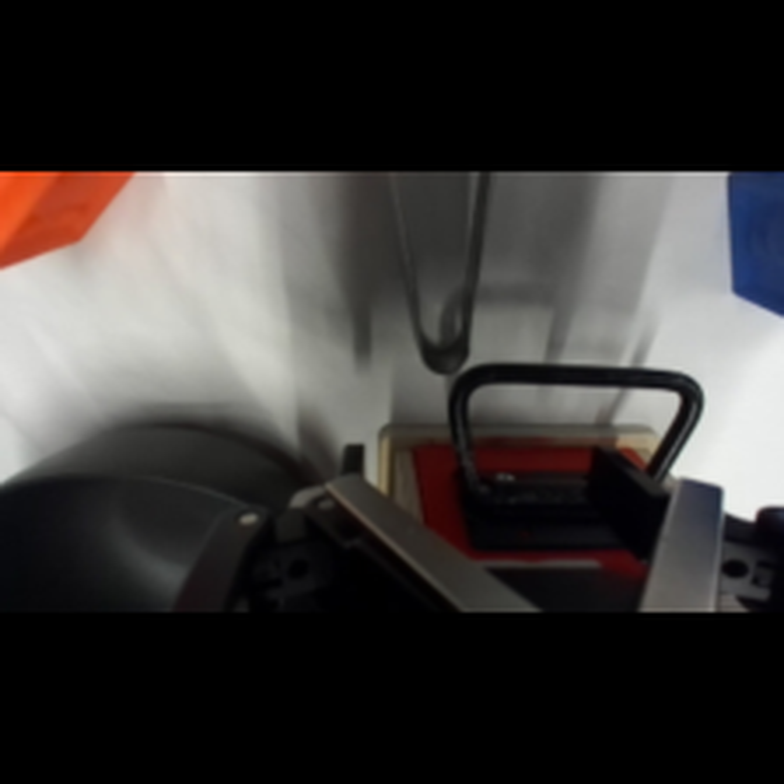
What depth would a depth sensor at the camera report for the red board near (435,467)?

8.2 in

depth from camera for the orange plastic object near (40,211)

5.2 in

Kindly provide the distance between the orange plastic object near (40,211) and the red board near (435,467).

7.0 in

